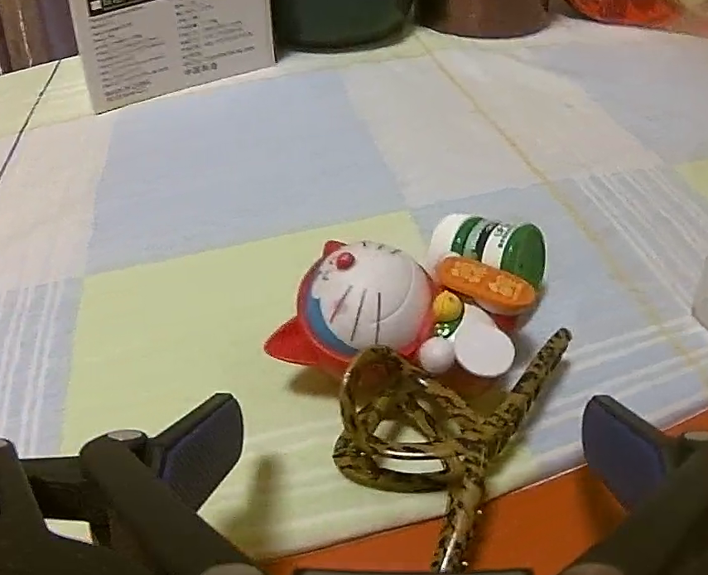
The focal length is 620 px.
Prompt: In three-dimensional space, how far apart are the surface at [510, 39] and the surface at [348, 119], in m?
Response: approx 0.177 m

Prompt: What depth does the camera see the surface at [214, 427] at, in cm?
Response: Depth: 13.0 cm.

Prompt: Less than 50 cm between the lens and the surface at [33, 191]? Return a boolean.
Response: true

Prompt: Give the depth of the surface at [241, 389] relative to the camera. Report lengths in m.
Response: The camera is 0.204 m from the surface at [241, 389].

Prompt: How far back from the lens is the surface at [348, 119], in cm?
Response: Its depth is about 34.0 cm.

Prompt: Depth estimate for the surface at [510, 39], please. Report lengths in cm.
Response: The surface at [510, 39] sits about 43.1 cm away.

